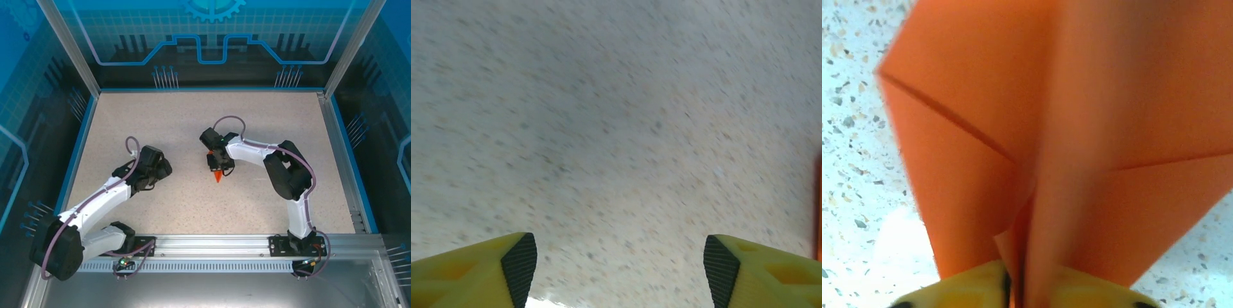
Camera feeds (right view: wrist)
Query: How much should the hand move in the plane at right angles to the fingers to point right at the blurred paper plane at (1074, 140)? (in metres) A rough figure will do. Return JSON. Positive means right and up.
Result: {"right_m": 0.02, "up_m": 0.04}
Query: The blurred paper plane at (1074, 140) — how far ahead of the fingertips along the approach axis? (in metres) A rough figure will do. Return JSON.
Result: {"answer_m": 0.01}
